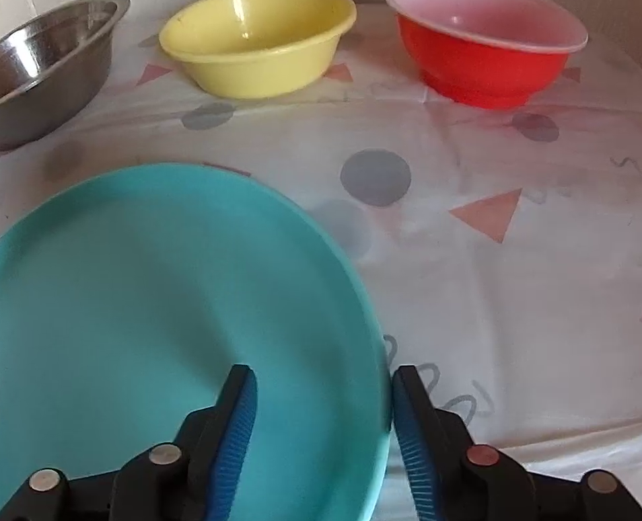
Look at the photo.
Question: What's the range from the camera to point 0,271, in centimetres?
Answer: 15.3 cm.

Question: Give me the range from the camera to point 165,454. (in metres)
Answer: 0.073 m.

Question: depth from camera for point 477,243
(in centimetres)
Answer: 15.8 cm.

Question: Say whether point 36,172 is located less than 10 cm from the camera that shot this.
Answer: No.

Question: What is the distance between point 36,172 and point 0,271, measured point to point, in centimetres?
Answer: 7.8 cm.

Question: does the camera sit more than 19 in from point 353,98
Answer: No.

